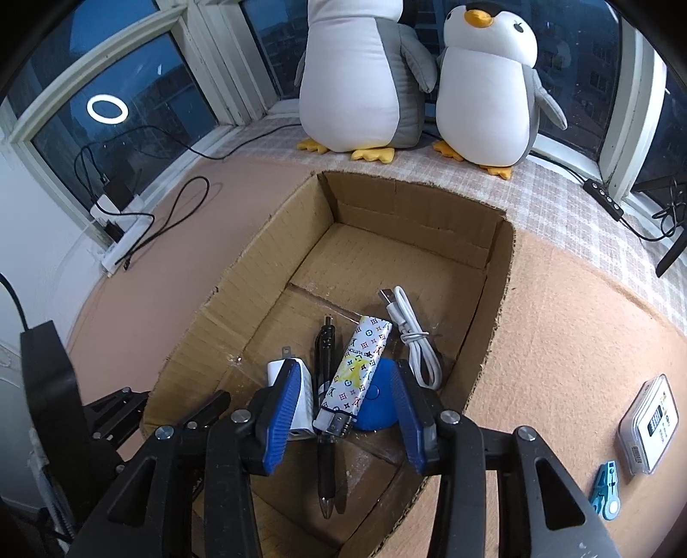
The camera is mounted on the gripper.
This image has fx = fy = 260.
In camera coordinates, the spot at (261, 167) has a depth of 0.36 metres.
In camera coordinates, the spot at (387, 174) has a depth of 0.29 metres.
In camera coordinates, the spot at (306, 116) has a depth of 0.30 metres.
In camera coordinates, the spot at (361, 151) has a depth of 0.31 metres.
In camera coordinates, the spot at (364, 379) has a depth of 0.16 metres.
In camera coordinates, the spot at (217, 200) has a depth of 0.34 metres.
